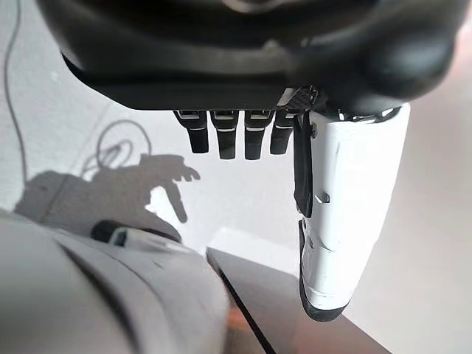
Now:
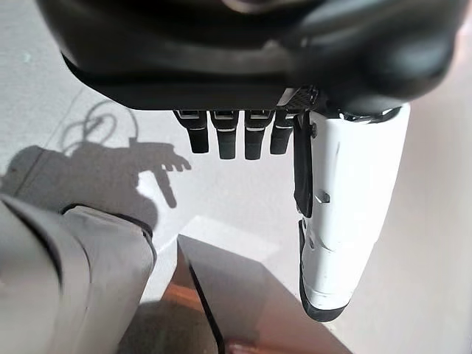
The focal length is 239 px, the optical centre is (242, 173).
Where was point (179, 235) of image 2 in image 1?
[208, 248]
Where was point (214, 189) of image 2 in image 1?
[240, 199]
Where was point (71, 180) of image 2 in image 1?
[100, 196]
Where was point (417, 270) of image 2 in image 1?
[458, 277]
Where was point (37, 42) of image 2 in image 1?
[63, 62]
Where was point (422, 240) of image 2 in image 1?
[461, 244]
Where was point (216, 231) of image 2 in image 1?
[244, 242]
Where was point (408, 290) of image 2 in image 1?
[451, 299]
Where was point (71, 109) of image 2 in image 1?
[97, 125]
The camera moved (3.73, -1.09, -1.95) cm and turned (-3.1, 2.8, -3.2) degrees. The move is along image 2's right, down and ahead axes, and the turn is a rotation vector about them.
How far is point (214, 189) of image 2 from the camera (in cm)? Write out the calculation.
Same point in image 1: (240, 199)
Lens distortion: small
Without the rotation = (240, 199) rotated by (3.1, -2.8, 3.2) degrees = (227, 186)
Shift in x = 227 - 214 = 13 px
Pixels from centre = 227 - 242 = -15 px
Depth = (focal length * move right - pixels from centre * move ahead) / shift = (239 * 3.73 - (-15) * (-1.95)) / 13 = (891.47 - 29.25) / 13 = 862.22 / 13 = 66.3 cm
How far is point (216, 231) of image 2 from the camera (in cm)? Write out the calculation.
Same point in image 1: (244, 242)
Lens distortion: small
Without the rotation = (244, 242) rotated by (3.1, -2.8, 3.2) degrees = (229, 228)
Shift in x = 229 - 216 = 13 px
Pixels from centre = 229 - 242 = -13 px
Depth = (focal length * move right - pixels from centre * move ahead) / shift = (239 * 3.73 - (-13) * (-1.95)) / 13 = (891.47 - 25.35) / 13 = 866.12 / 13 = 66.6 cm
